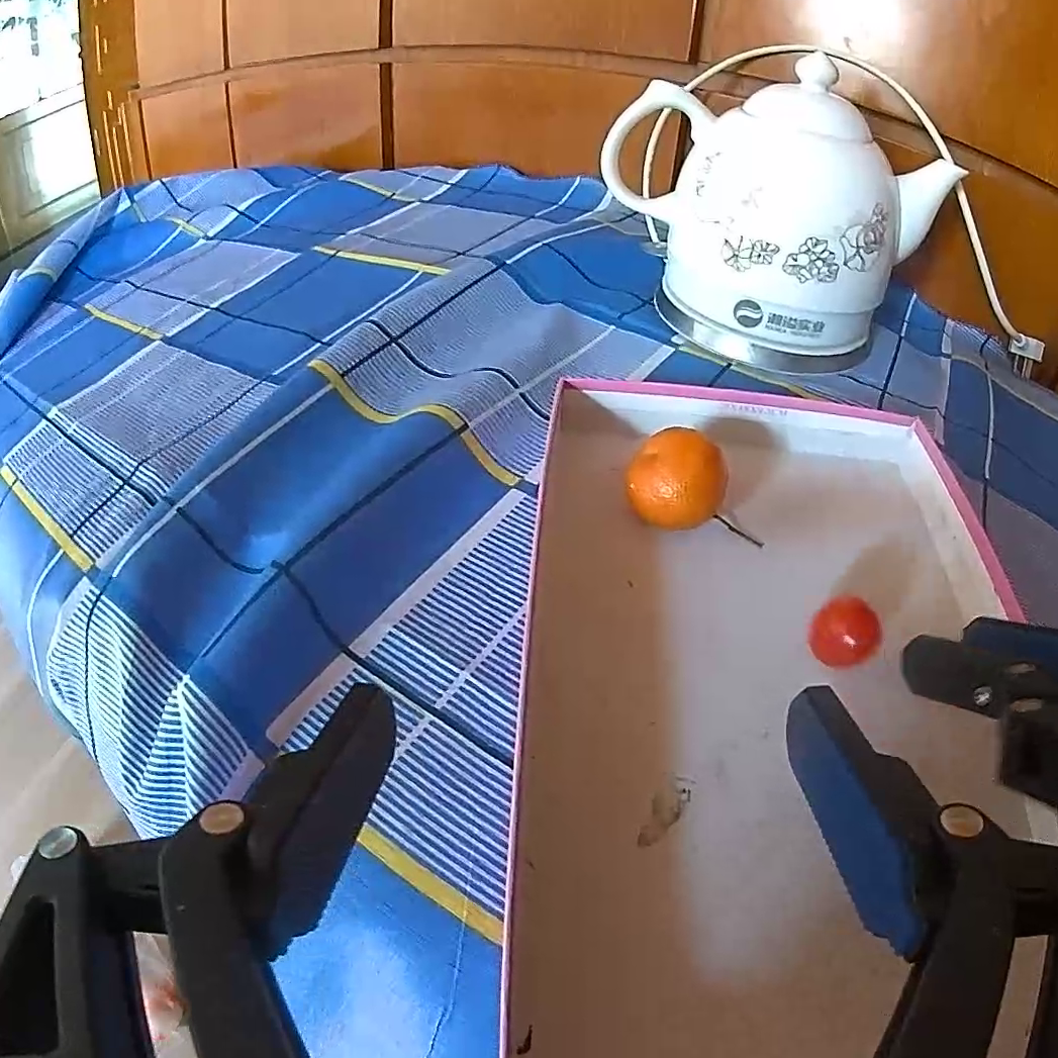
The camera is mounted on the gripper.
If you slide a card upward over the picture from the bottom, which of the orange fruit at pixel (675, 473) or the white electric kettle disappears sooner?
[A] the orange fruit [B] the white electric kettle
[A]
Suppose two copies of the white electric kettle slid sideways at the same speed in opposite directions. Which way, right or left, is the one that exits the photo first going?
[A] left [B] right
[B]
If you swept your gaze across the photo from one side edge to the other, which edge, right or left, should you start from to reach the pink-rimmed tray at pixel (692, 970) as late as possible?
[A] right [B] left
[B]
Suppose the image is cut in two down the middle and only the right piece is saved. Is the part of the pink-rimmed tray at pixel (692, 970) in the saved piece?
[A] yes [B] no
[A]
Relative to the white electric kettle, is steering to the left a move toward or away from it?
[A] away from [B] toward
[A]
